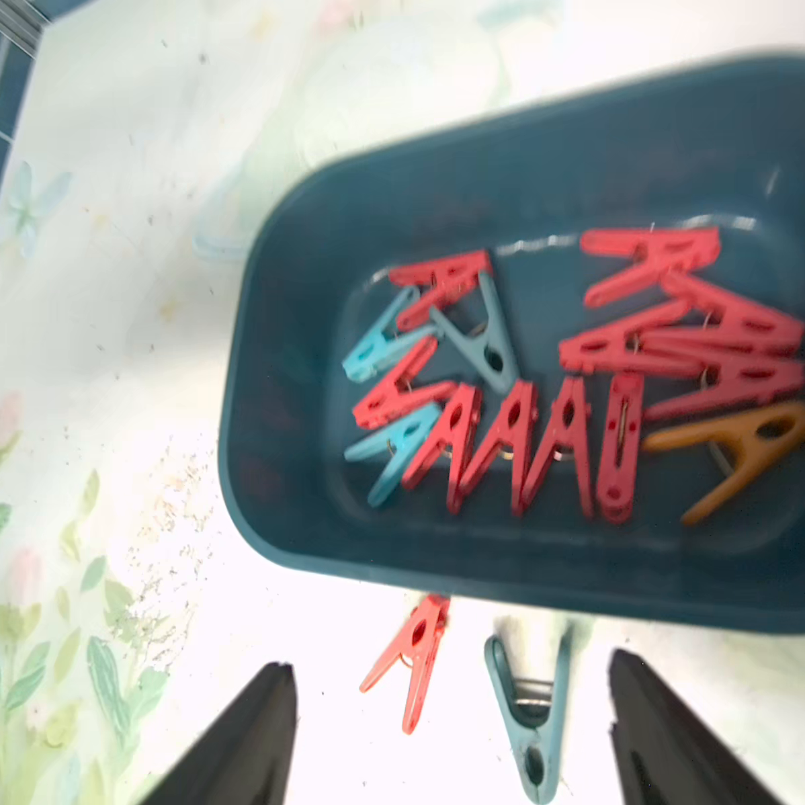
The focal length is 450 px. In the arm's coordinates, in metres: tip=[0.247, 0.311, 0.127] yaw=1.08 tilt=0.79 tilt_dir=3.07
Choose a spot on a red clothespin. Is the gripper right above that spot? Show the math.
Red clothespin: at (418, 636)
Going straight down, the gripper lands at: (544, 606)
Error right in the image ≈ -0.058 m
Error up in the image ≈ -0.014 m
Image right, in the arm's axes = (cos(yaw), sin(yaw)) = (cos(1.08), sin(1.08)) = (0.471, 0.882)
Image up, in the arm's axes = (-sin(yaw), cos(yaw)) = (-0.882, 0.471)
Move = error right * image right + error up * image up = -0.058 * (0.471, 0.882) + (-0.014) * (-0.882, 0.471) = (-0.015, -0.058) m
Target = tip + move = (0.247, 0.311) + (-0.015, -0.058) = (0.232, 0.253) m
Length of the move = sqrt((-0.015)^2 + (-0.058)^2) = 0.060 m
Lined up (within 0.02 m)? 0.060 >= 0.02, so no
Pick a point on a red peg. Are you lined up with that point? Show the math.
Red peg: at (454, 429)
Going straight down, the gripper lands at: (544, 606)
Error right in the image ≈ -0.036 m
Error up in the image ≈ 0.075 m
Image right, in the arm's axes = (cos(yaw), sin(yaw)) = (cos(1.08), sin(1.08)) = (0.471, 0.882)
Image up, in the arm's axes = (-sin(yaw), cos(yaw)) = (-0.882, 0.471)
Move = error right * image right + error up * image up = -0.036 * (0.471, 0.882) + 0.075 * (-0.882, 0.471) = (-0.083, 0.004) m
Target = tip + move = (0.247, 0.311) + (-0.083, 0.004) = (0.164, 0.315) m
Length of the move = sqrt((-0.083)^2 + 0.004^2) = 0.083 m
Lined up (within 0.02 m)? 0.083 >= 0.02, so no
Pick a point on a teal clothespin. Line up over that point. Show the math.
Teal clothespin: at (535, 724)
Going straight down, the gripper lands at: (544, 606)
Error right in the image ≈ -0.004 m
Error up in the image ≈ -0.041 m
Image right, in the arm's axes = (cos(yaw), sin(yaw)) = (cos(1.08), sin(1.08)) = (0.471, 0.882)
Image up, in the arm's axes = (-sin(yaw), cos(yaw)) = (-0.882, 0.471)
Move = error right * image right + error up * image up = -0.004 * (0.471, 0.882) + (-0.041) * (-0.882, 0.471) = (0.034, -0.023) m
Target = tip + move = (0.247, 0.311) + (0.034, -0.023) = (0.281, 0.288) m
Length of the move = sqrt(0.034^2 + (-0.023)^2) = 0.041 m
Lined up before moving (within 0.02 m)? 0.041 >= 0.02, so no
